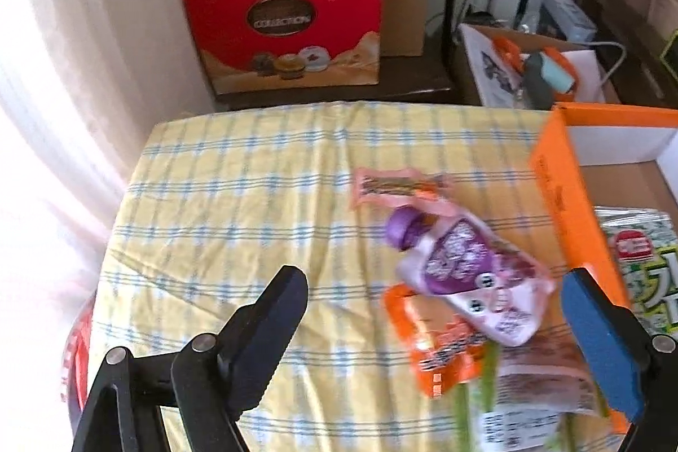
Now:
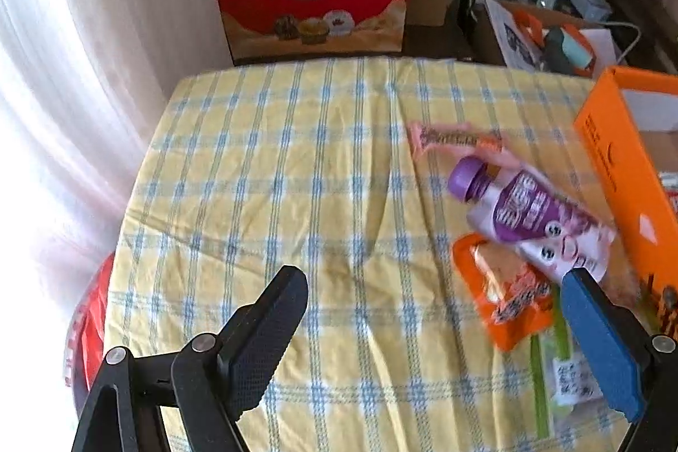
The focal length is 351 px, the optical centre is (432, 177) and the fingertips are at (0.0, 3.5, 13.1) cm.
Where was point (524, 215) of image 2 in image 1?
[457, 265]
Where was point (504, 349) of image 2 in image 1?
[432, 395]
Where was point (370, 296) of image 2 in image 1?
[307, 339]
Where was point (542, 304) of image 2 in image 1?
[474, 353]
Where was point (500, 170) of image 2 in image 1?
[437, 219]
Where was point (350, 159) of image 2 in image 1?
[297, 207]
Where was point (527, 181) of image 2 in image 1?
[464, 231]
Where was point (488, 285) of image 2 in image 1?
[418, 335]
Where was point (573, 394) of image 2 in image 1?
[498, 444]
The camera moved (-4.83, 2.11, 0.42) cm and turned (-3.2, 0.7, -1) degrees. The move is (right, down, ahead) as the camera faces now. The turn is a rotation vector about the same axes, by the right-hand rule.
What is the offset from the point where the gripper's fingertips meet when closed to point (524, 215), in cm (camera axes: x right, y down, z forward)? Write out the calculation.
Same point in image 1: (457, 265)
Lens distortion: small
With the camera's turn undone = (457, 265) rotated by (3.2, -0.7, 1) degrees = (451, 245)
Shift in x = 451 - 524 = -73 px
Pixels from centre = 451 - 432 = 19 px
Depth = (focal length × move right - pixels from centre × move ahead) / shift = (351 × (-4.83) - 19 × 0.42) / (-73) = (-1695.33 - 7.98) / (-73) = -1703.31 / (-73) = 23.3 cm
Right of the camera ≈ 6.3 cm
Down from the camera ≈ 2.6 cm
Offset = (right, down, depth) - fingertips = (6.3, 2.6, 23.3) - (0.0, 3.5, 13.1) = (6.3, -0.9, 10.2) cm
Between the fingers? no
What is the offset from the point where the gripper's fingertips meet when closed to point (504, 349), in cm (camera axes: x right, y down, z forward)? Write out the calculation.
Same point in image 1: (432, 395)
Lens distortion: too large to triangulate
Depth by eye ≈ 19.3 cm
Right of the camera ≈ 4.4 cm
Down from the camera ≈ 10.5 cm
Offset = (right, down, depth) - fingertips = (4.4, 10.5, 19.3) - (0.0, 3.5, 13.1) = (4.4, 7.0, 6.2) cm
Between the fingers? no
